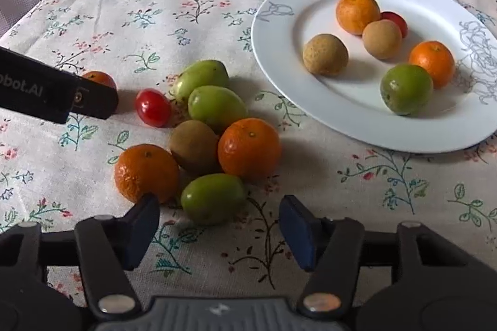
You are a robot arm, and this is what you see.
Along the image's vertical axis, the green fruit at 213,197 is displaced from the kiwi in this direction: down.
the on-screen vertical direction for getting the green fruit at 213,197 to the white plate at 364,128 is up
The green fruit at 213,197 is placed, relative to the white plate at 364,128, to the left in this shot.
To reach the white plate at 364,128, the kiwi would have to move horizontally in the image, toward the right.
